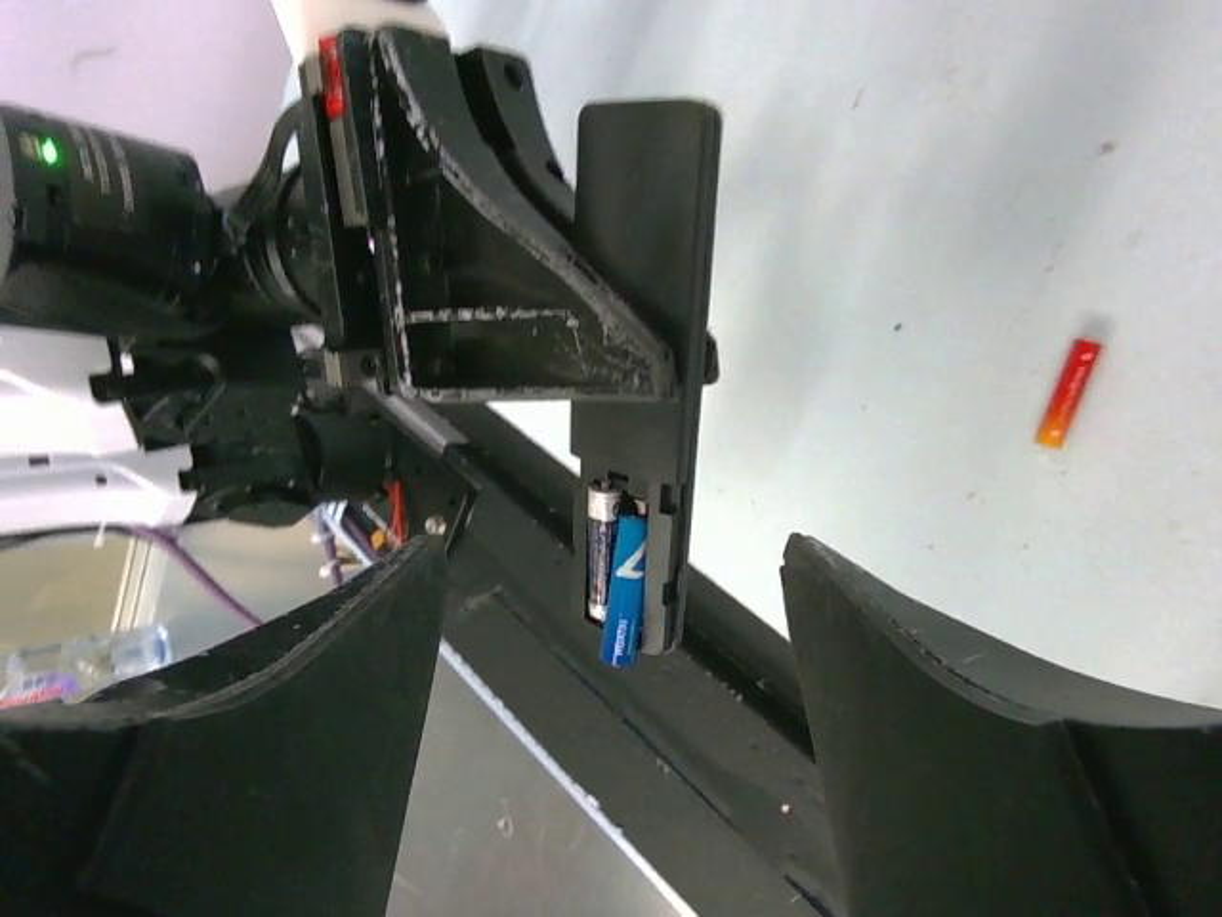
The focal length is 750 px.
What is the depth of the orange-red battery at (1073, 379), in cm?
28.2
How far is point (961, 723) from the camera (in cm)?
7.2
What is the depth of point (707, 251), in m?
0.180
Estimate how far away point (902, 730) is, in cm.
8.8
